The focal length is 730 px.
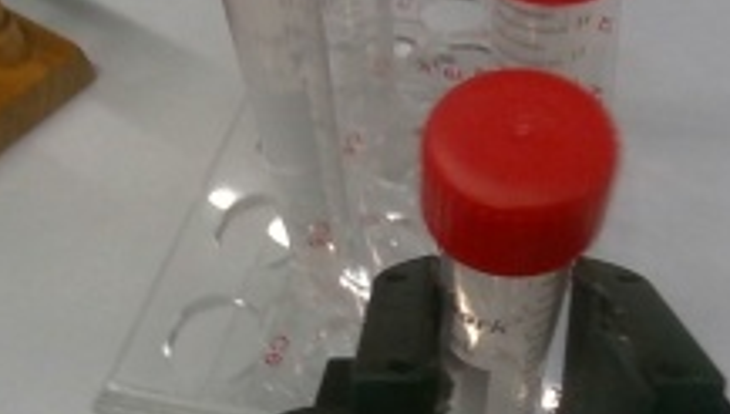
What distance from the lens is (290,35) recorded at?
0.127 m

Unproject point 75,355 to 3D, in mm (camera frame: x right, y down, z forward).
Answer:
(-81, 42, 210)

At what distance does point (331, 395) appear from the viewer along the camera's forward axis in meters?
0.084

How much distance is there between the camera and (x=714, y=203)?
8.73 inches

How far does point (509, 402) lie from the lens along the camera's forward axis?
89 mm

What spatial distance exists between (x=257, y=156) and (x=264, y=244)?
0.071 feet

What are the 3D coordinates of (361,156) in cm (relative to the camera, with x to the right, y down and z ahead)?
(0.0, -1.0, 15.8)

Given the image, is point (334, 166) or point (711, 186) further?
point (711, 186)

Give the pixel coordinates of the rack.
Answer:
(210, 368)

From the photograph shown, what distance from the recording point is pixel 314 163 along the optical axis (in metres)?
0.150

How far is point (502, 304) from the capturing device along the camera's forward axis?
74 millimetres

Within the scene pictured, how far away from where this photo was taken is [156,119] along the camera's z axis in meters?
0.267

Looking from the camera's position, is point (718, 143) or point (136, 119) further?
point (136, 119)

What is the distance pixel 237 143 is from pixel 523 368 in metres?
0.093

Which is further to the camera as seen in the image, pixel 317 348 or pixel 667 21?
pixel 667 21

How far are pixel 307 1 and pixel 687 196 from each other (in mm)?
153

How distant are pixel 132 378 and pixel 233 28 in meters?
0.062

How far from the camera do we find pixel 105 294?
22.2cm
